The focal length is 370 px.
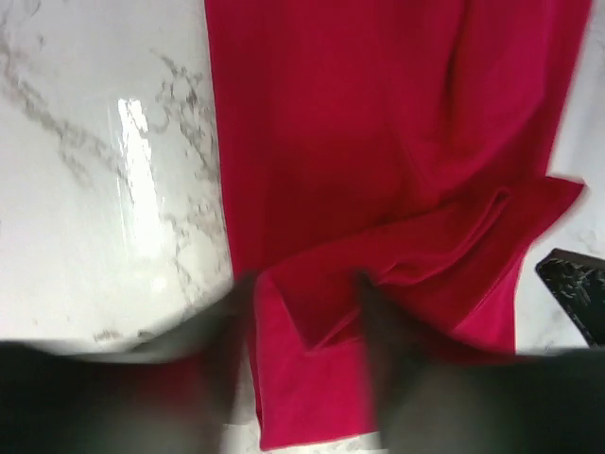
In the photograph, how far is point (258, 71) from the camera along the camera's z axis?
16.0 centimetres

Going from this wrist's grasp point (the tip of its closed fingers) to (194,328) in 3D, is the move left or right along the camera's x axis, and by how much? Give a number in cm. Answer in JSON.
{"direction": "left", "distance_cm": 2.5}

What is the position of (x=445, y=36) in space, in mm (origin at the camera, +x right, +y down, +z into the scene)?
(63, -87, 166)

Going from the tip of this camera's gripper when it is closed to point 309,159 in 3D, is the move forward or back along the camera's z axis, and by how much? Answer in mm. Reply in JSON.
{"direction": "forward", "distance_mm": 32}

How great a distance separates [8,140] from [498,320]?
0.976 feet

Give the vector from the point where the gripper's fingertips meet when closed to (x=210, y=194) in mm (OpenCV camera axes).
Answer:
(-47, -36, 36)

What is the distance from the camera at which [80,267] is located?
18.7 cm

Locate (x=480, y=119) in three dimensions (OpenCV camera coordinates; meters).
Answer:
(0.085, -0.054, 0.182)

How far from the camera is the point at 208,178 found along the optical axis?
18.2cm

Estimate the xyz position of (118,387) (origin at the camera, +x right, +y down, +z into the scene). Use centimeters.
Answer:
(-2.1, 1.8, 4.2)

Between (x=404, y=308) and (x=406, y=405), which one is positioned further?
(x=404, y=308)

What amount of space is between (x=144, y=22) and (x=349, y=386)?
0.230 meters

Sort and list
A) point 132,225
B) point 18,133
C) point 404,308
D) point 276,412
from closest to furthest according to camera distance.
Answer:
point 404,308
point 18,133
point 132,225
point 276,412

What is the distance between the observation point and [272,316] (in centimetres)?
21.0

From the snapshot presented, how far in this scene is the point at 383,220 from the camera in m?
0.201

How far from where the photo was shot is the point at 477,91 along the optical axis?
0.576 ft

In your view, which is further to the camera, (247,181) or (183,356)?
(247,181)

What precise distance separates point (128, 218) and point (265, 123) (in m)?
0.082

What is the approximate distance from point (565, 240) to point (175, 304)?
0.856 feet

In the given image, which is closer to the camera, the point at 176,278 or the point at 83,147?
the point at 83,147

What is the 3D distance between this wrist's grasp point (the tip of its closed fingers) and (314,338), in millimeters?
53

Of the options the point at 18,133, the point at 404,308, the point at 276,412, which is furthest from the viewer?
the point at 276,412

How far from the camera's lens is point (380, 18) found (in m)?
0.161

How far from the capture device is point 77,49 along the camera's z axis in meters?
0.148

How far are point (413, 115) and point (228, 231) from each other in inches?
4.33

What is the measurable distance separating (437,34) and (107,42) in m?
0.141

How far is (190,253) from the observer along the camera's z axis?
0.646 ft
